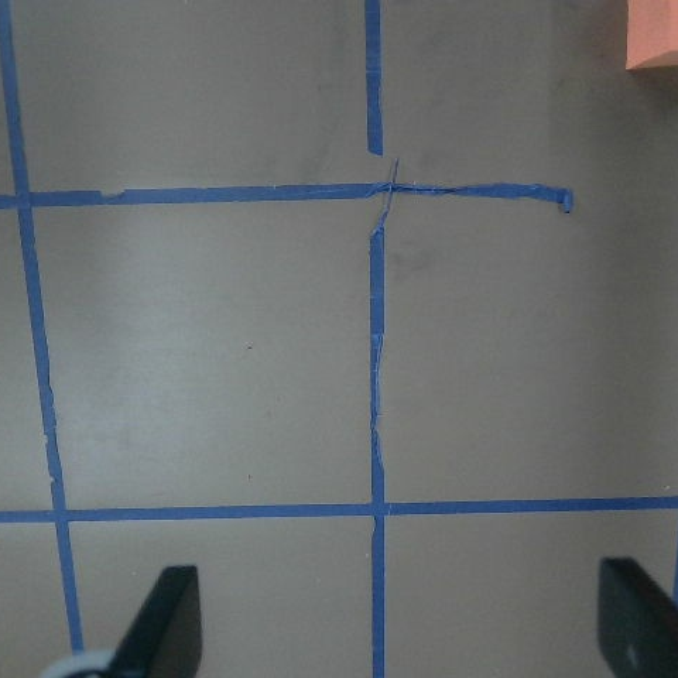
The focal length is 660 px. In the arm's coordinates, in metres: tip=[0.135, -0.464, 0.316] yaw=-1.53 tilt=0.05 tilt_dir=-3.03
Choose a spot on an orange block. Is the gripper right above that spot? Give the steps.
Orange block: at (671, 31)
Spot straight below the gripper: (364, 355)
Offset right in the image ≈ 0.179 m
Offset up in the image ≈ 0.197 m
Image right, in the arm's axes = (cos(yaw), sin(yaw)) = (cos(-1.53), sin(-1.53)) = (0.041, -0.999)
Image up, in the arm's axes = (-sin(yaw), cos(yaw)) = (0.999, 0.041)
Move = offset right × image right + offset up × image up = 0.179 × (0.041, -0.999) + 0.197 × (0.999, 0.041) = (0.204, -0.171) m
Goal = tip + move = (0.135, -0.464) + (0.204, -0.171) = (0.339, -0.635) m
Length of the move = √(0.204² + (-0.171)²) = 0.266 m
Lined up (within 0.02 m)? 0.266 ≥ 0.02, so no
